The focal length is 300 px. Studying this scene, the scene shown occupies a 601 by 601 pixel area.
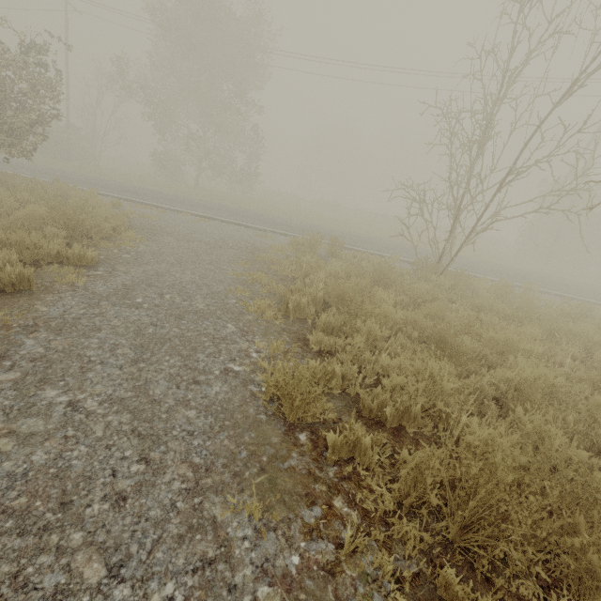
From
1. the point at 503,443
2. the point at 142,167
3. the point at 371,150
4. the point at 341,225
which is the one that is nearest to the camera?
the point at 503,443

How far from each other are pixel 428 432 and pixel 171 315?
3718 mm

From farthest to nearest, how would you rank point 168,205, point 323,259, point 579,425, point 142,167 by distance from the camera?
point 142,167 → point 168,205 → point 323,259 → point 579,425

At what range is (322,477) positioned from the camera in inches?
94.6

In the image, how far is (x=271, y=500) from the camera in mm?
2148

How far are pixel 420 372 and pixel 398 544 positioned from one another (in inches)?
66.3

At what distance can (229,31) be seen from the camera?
21.9 metres

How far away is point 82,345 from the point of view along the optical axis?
339cm

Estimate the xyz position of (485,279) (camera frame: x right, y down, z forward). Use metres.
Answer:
(5.80, -0.66, 9.40)

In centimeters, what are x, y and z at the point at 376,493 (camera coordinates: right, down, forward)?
(59, 151, 236)

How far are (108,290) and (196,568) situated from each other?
4373mm

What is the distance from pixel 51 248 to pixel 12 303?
198 cm

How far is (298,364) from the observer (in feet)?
12.4

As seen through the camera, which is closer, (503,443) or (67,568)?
(67,568)

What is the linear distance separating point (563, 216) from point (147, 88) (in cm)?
3207

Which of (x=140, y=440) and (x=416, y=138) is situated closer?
(x=140, y=440)

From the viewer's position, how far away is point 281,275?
7680 mm

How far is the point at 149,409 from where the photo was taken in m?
2.71

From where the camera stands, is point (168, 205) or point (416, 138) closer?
point (168, 205)

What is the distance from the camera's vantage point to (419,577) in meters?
1.88
